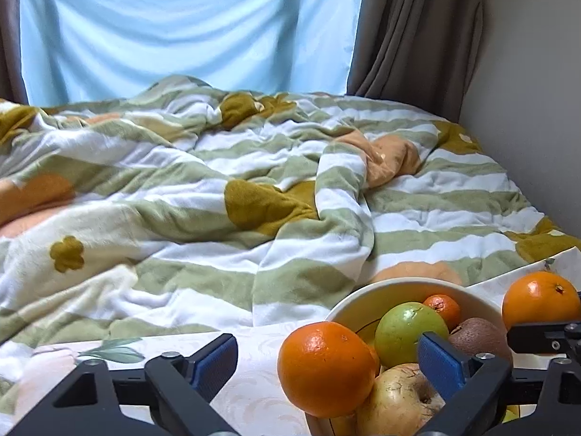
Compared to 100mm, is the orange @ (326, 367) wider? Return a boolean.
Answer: False
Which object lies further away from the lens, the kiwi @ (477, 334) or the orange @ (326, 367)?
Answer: kiwi
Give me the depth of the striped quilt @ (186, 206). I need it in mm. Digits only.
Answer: 566
